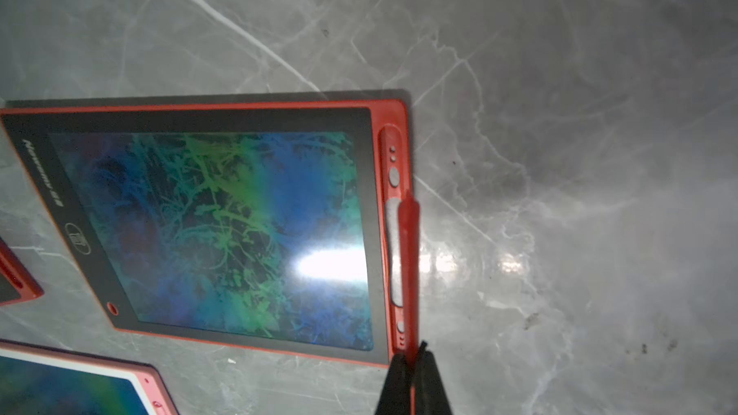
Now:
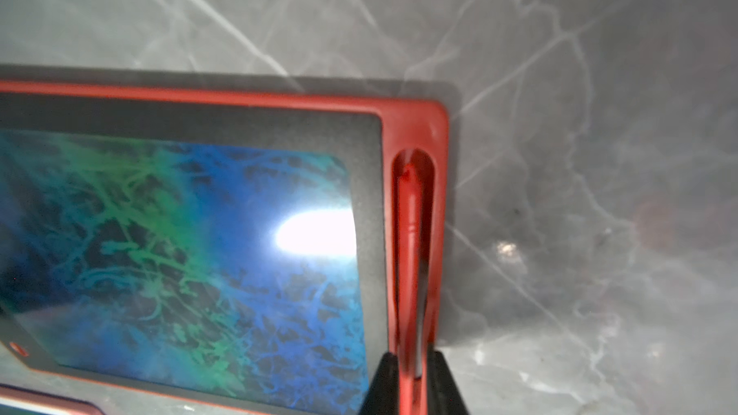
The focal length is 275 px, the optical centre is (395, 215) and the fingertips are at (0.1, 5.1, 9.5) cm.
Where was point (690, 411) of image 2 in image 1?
[603, 316]
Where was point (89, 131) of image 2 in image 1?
[205, 130]
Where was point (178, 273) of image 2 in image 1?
[243, 225]
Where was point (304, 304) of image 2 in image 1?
[326, 242]
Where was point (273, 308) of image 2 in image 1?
[305, 248]
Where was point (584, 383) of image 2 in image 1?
[524, 296]
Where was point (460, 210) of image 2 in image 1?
[420, 165]
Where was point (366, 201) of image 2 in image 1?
[364, 160]
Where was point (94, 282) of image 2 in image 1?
[184, 239]
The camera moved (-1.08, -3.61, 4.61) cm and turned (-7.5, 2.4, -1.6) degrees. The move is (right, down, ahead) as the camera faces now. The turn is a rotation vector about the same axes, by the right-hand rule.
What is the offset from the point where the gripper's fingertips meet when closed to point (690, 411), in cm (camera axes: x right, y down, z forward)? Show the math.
Same point in image 1: (603, 316)
Lens distortion: small
Corrected for the turn = (603, 316) rotated by (7.5, -2.4, 1.6) degrees = (576, 280)
Shift in y = 280 - 411 = -131 px
Pixels from centre = 280 - 215 = 65 px
Depth = (focal length · move down - pixels from centre · move ahead) / shift = (275 · (-3.61) - 65 · 4.61) / (-131) = (-992.75 - 299.65) / (-131) = -1292.4 / (-131) = 9.9 cm
Right of the camera ≈ 10.7 cm
Down from the camera ≈ 6.6 cm
Offset = (right, down, depth) - fingertips = (10.7, 6.6, 9.9) - (0.1, 5.1, 9.5) = (10.6, 1.5, 0.4) cm
Between the fingers? no
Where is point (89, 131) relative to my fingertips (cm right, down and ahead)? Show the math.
Same point in image 1: (205, 130)
Lens distortion: small
Corrected for the turn = (205, 130) rotated by (7.5, -2.4, 1.6) degrees = (180, 79)
Shift in x = 180 - 89 = 91 px
Pixels from centre = 180 - 395 = -215 px
Depth = (focal length · move right - pixels from centre · move ahead) / shift = (275 · (-1.08) - (-215) · 4.61) / 91 = (-297 - (-991.15)) / 91 = 694.15 / 91 = 7.6 cm
Right of the camera = (x - centre x) · depth / focal length = (89 - 395) · 7.6 / 275 = -8.5 cm
Down from the camera = (y - centre y) · depth / focal length = (131 - 215) · 7.6 / 275 = -2.3 cm
Offset = (right, down, depth) - fingertips = (-8.5, -2.3, 7.6) - (0.1, 5.1, 9.5) = (-8.6, -7.4, -1.9) cm
Between the fingers? no
